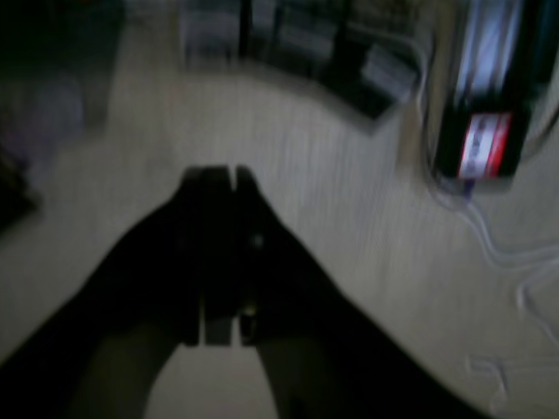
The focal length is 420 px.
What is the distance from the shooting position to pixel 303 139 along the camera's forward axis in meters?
0.194

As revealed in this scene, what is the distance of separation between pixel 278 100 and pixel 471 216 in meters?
0.108

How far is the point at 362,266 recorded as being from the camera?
22.9 cm

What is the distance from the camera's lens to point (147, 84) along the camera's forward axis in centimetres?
18.0

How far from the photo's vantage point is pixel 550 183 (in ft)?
0.678

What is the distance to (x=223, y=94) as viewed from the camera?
0.184 meters

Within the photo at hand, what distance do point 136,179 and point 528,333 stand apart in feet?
0.746

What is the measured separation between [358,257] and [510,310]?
8.7 cm

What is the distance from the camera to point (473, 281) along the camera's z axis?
0.232 m

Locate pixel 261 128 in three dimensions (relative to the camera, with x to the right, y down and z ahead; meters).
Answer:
(-0.009, -0.037, 0.192)

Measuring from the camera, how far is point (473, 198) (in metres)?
0.211

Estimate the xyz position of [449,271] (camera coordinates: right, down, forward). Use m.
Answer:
(0.085, 0.032, 0.229)

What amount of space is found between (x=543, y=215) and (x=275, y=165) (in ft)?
0.412

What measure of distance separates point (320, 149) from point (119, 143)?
0.311 ft

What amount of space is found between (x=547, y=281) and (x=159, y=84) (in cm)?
21.3

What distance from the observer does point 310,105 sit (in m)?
0.186

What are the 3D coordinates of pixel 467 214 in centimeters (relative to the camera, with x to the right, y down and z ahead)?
(8.7, 0.3, 21.4)

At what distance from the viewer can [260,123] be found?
0.624 ft
